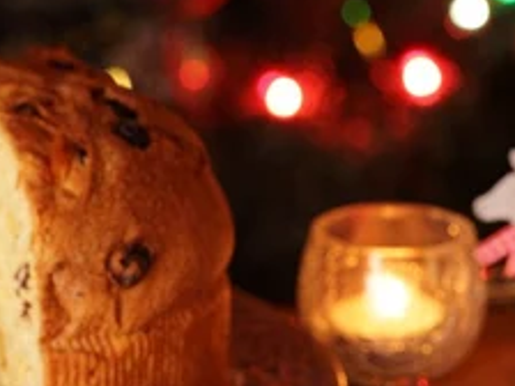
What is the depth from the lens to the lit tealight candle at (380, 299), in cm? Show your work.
Opposite edges: (328, 309), (445, 309)
Actual size across the view ≈ 4.7 cm
Size in the image = 445 − 328 = 117 px
Focal length ≈ 3020 px
Depth = focal length × actual size / size in the image = 3020 × 4.7 / 117 = 121.3 cm
